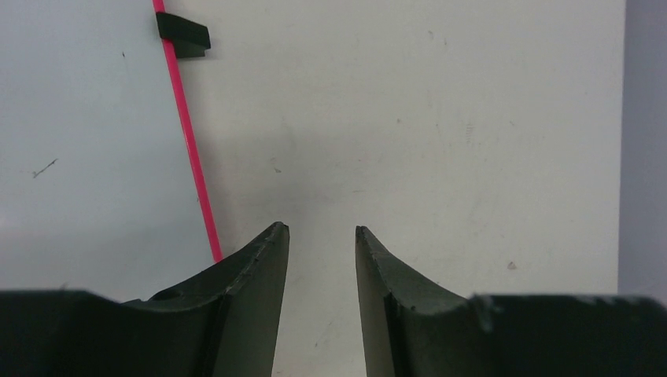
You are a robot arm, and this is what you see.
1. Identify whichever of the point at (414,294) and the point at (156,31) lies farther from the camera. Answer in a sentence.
The point at (156,31) sits farther back.
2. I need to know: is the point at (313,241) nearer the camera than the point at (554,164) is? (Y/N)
Y
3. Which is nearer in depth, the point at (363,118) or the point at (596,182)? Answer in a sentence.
The point at (363,118) is nearer.
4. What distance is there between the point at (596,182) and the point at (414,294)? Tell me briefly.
~41.6 cm
